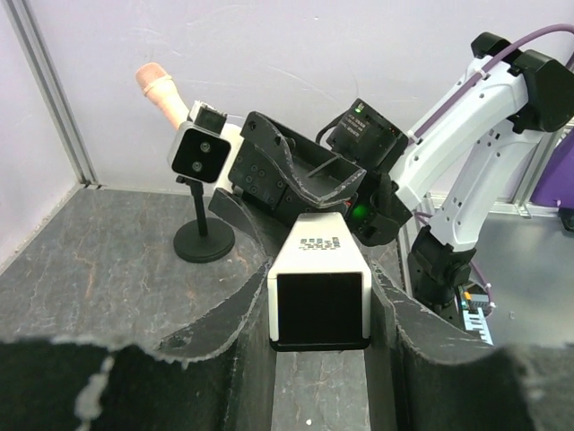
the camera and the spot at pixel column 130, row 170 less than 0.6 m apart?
No.
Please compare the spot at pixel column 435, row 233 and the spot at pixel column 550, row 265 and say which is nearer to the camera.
The spot at pixel column 435, row 233.
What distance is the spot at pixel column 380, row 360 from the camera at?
0.09 m.
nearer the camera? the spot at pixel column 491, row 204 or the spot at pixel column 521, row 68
The spot at pixel column 521, row 68.
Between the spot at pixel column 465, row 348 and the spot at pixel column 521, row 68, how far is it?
0.42 m.
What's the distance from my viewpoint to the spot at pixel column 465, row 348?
0.06 m.
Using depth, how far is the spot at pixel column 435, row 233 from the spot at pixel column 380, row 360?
0.51 m.
